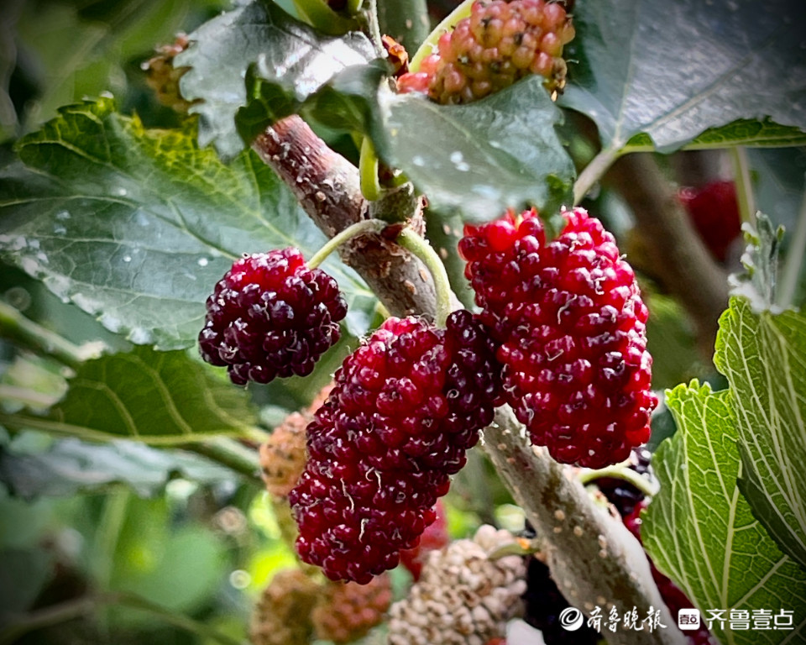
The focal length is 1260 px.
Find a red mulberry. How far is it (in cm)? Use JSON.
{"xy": [392, 442], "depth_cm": 11.8}
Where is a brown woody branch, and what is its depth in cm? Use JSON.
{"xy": [348, 209], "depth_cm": 13.0}
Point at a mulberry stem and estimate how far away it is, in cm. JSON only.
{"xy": [434, 269], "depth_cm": 12.5}
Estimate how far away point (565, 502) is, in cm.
13.9
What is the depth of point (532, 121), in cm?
11.4
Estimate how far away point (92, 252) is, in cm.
16.3
